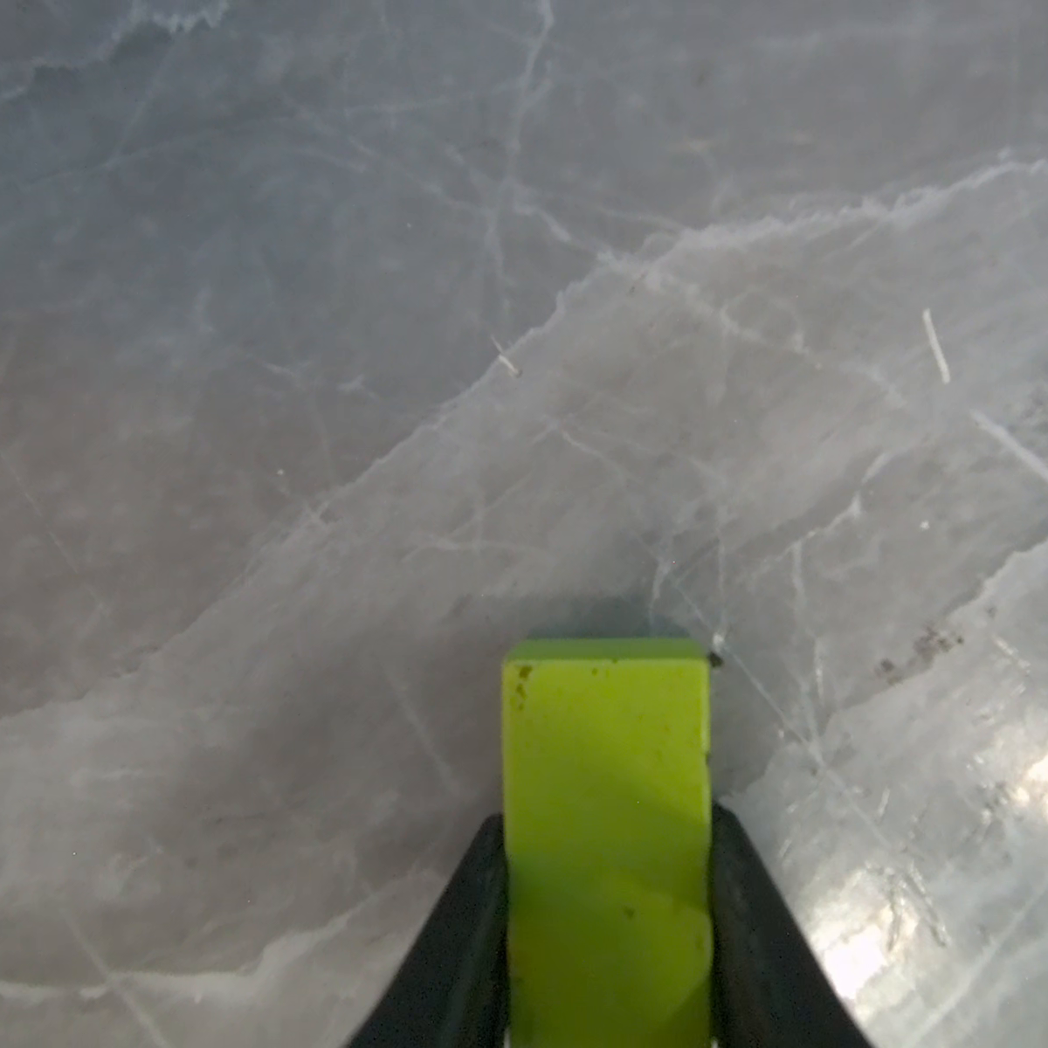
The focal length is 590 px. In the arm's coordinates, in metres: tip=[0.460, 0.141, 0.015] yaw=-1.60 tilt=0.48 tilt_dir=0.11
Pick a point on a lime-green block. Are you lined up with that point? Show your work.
Lime-green block: at (604, 704)
Going straight down, the gripper lands at: (616, 847)
Error right in the image ≈ -0.001 m
Error up in the image ≈ 0.025 m
Image right, in the arm's axes = (cos(yaw), sin(yaw)) = (cos(-1.60), sin(-1.60)) = (-0.029, -1.000)
Image up, in the arm's axes = (-sin(yaw), cos(yaw)) = (1.000, -0.029)
Move = error right · image right + error up · image up = -0.001 · (-0.029, -1.000) + 0.025 · (1.000, -0.029) = (0.025, 0.000) m
Target = tip + move = (0.460, 0.141) + (0.025, 0.000) = (0.485, 0.141) m
Length of the move = √(0.025² + 0.000²) = 0.025 m
Lined up (within 0.02 m)? 0.025 ≥ 0.02, so no
